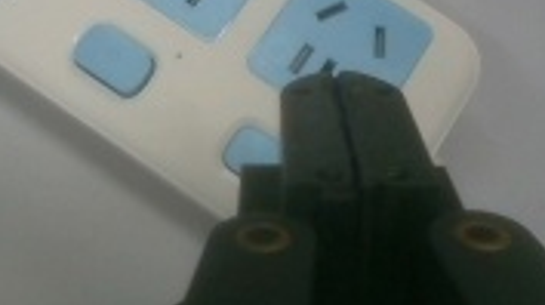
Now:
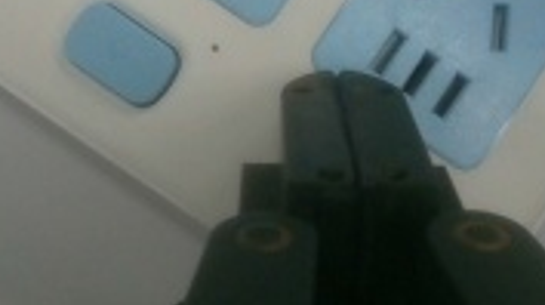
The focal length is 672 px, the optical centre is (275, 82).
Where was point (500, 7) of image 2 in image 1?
[379, 29]
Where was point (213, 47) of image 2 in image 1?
[178, 56]
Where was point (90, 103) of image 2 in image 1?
[90, 94]
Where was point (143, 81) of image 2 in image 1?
[128, 78]
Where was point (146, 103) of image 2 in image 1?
[130, 94]
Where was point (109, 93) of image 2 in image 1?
[103, 88]
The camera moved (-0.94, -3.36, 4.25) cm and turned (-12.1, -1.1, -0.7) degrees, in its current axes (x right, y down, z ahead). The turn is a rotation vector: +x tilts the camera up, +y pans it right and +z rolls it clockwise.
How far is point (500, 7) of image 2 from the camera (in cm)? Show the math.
Match in image 1: (379, 29)
Lens distortion: small
Without the rotation = (379, 29) rotated by (12.1, 1.1, 0.7) degrees = (398, -117)
Shift in y = -117 - 7 = -124 px
Pixels from centre = -117 - 82 = -199 px
Depth = (focal length * move down - pixels from centre * move ahead) / shift = (672 * (-3.36) - (-199) * 4.25) / (-124) = (-2257.92 - (-845.75)) / (-124) = -1412.17 / (-124) = 11.4 cm
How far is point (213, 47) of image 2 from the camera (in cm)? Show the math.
Match in image 1: (178, 56)
Lens distortion: small
Without the rotation = (178, 56) rotated by (12.1, 1.1, 0.7) degrees = (190, -90)
Shift in y = -90 - 47 = -137 px
Pixels from centre = -90 - 82 = -172 px
Depth = (focal length * move down - pixels from centre * move ahead) / shift = (672 * (-3.36) - (-172) * 4.25) / (-137) = (-2257.92 - (-731)) / (-137) = -1526.92 / (-137) = 11.1 cm
